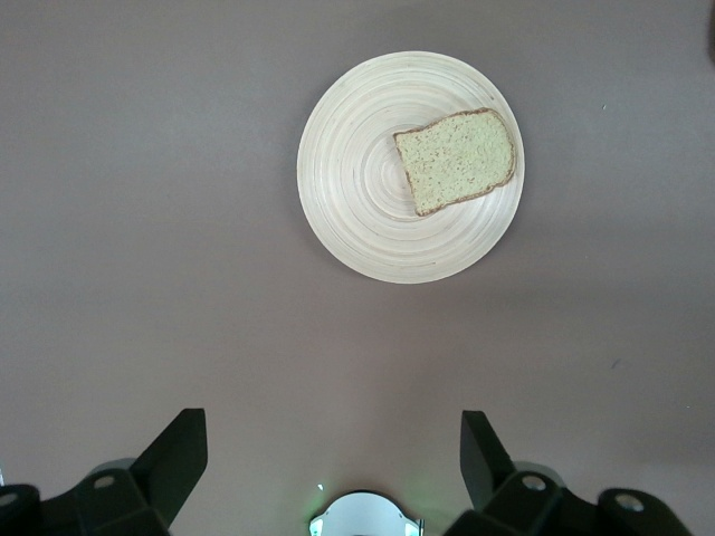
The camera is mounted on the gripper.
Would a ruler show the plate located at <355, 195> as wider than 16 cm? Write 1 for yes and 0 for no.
1
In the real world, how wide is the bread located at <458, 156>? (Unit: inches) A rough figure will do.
5
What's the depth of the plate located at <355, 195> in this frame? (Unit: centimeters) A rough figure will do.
61
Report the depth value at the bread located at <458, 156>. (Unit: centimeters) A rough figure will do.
57
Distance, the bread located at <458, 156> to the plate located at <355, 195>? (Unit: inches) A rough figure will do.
6
